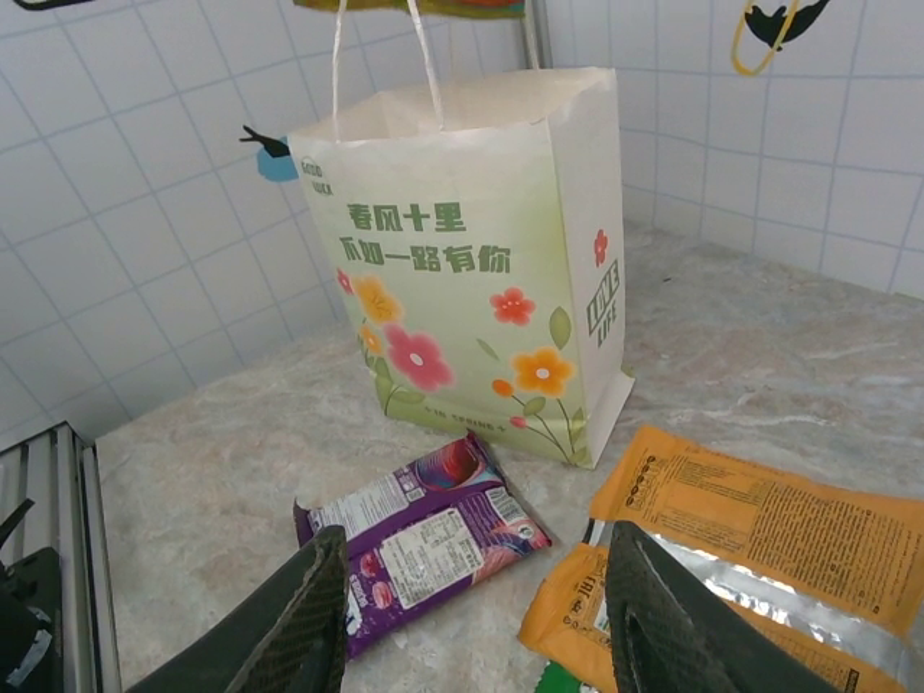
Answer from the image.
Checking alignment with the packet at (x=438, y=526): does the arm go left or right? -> Left
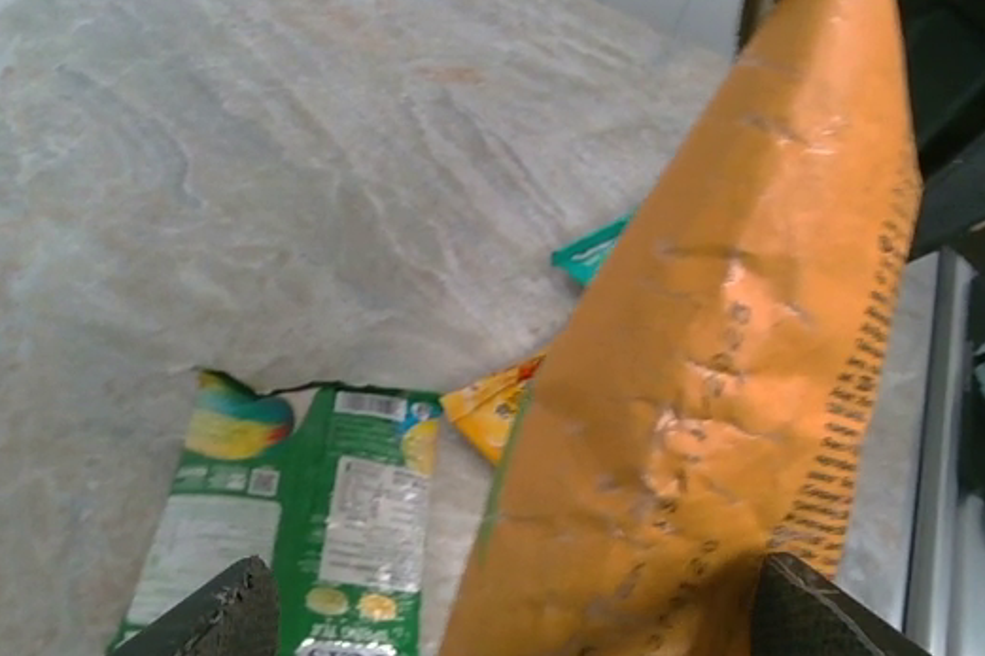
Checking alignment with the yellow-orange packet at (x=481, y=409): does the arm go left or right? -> Left
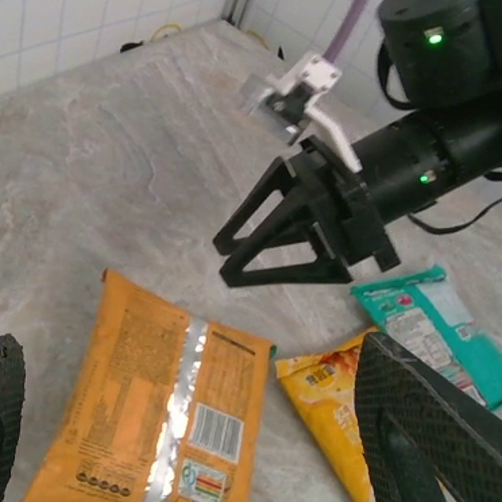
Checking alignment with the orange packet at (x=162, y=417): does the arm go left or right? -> Left
